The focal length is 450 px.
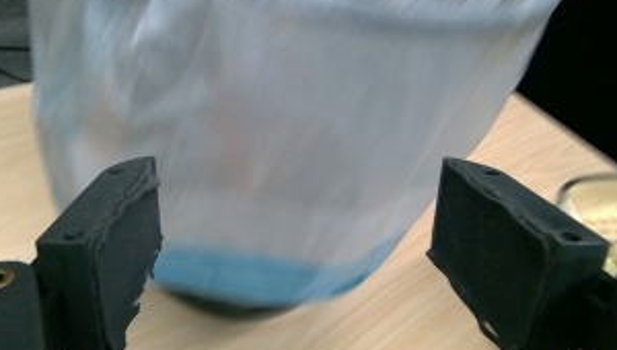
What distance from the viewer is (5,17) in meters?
1.46

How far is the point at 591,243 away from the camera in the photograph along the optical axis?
2.93 inches

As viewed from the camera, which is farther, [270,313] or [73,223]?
[270,313]

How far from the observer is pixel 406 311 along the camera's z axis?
401 millimetres

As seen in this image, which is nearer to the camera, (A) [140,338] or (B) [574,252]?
(B) [574,252]

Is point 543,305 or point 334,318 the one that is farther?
point 334,318

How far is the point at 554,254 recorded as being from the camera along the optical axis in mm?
75

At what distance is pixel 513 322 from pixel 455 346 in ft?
1.12

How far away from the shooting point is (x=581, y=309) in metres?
0.08

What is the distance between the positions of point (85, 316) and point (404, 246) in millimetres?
407

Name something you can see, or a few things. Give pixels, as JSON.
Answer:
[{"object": "bag", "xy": [288, 93]}]

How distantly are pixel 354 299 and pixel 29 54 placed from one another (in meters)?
1.47

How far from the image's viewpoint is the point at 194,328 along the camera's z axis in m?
0.34

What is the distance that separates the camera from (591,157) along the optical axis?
66.2 centimetres

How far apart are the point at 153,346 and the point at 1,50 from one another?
146.6 centimetres

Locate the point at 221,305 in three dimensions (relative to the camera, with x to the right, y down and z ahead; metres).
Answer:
(-0.071, 0.105, 0.354)

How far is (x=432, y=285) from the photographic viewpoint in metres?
0.43

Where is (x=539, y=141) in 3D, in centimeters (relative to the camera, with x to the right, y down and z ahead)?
(31.9, -4.8, 65.5)
